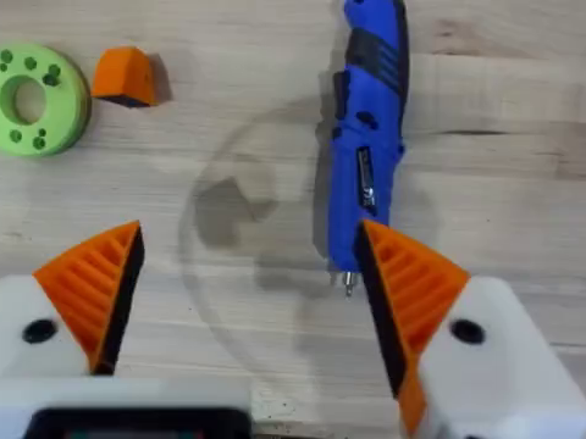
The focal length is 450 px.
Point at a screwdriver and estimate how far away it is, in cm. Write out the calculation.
Position in the image: (366, 128)
Opposite edges: (331, 142), (403, 146)
Span in the image = √((403 - 331)² + (146 - 142)²) = 72 px
Actual span ≈ 5.2 cm
Depth = focal length · actual span / span in the image = 450 · 5.2 / 72 = 32.5 cm
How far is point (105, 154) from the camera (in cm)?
37.1
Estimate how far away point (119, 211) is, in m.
0.378
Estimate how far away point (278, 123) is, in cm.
36.1
